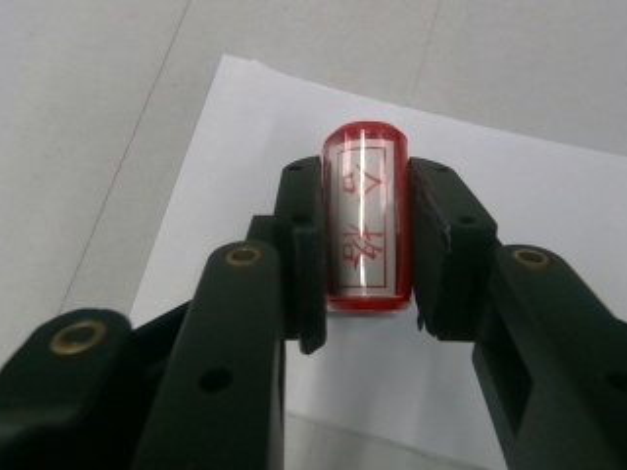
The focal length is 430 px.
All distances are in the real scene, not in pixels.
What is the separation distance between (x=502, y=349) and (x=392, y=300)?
0.029 m

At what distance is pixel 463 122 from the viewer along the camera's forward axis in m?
0.146

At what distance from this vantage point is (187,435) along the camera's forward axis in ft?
0.156

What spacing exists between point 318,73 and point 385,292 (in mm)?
91

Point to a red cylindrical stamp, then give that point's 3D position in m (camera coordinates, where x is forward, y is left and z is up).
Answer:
(367, 222), at (0.102, -0.013, 0.003)

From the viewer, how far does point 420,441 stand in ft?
0.414

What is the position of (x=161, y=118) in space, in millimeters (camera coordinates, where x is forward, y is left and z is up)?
(155, 54, 42)

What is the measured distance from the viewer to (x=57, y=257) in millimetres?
148

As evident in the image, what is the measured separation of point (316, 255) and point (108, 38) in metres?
0.135

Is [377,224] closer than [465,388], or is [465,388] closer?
[377,224]

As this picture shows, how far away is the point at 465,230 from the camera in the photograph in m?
0.080

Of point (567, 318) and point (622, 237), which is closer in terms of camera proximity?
point (567, 318)

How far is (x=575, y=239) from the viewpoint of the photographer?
135 mm

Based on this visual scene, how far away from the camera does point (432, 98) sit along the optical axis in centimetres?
14.9

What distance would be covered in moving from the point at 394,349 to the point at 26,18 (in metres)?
0.183

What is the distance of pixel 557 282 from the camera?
0.070 meters

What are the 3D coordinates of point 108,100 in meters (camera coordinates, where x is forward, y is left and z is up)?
(0.158, 0.074, 0.049)

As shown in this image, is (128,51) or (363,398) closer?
(363,398)
